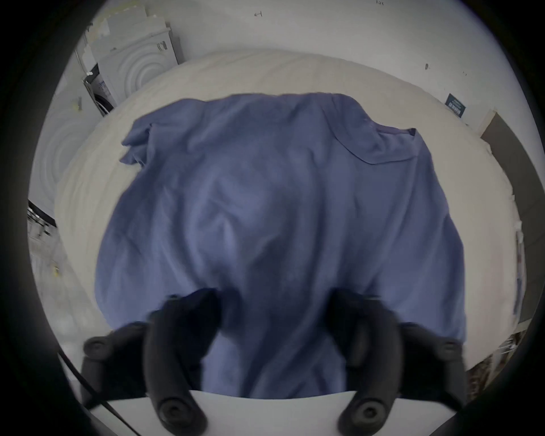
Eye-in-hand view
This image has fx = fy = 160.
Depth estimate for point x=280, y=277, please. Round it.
5 in
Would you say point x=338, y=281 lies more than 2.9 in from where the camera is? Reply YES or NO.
YES
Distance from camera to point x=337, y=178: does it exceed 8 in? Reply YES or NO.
NO
